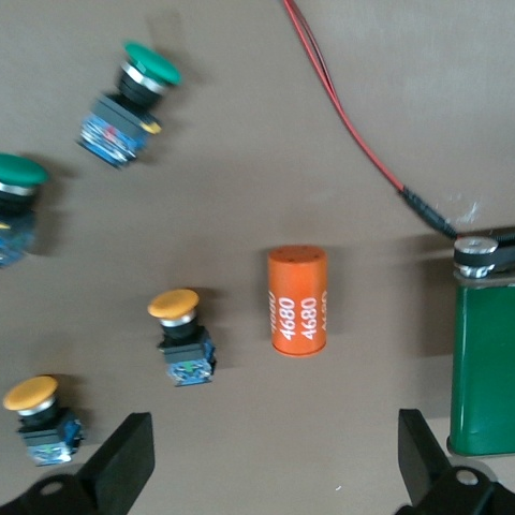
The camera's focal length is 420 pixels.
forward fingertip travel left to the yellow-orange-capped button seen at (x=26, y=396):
19 centimeters
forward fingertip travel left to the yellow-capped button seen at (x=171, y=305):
17 centimeters
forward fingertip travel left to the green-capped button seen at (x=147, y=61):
12 centimeters
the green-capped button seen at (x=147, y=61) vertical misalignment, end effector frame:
up by 18 centimeters
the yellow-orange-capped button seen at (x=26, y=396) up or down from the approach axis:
down
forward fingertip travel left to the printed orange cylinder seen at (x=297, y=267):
14 centimeters
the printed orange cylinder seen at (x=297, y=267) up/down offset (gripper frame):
up by 5 centimeters
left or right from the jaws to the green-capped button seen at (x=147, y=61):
left
